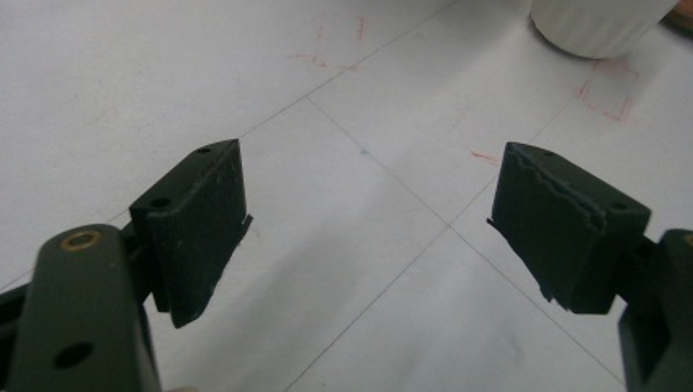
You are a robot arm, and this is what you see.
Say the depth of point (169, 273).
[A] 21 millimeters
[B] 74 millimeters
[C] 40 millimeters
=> [B]
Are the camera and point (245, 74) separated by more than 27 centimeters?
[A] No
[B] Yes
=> [A]
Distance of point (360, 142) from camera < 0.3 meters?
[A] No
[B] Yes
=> [B]
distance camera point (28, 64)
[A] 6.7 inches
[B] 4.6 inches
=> [A]
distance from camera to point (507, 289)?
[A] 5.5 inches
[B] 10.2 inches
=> [A]
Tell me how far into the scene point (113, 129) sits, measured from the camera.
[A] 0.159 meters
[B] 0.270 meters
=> [A]
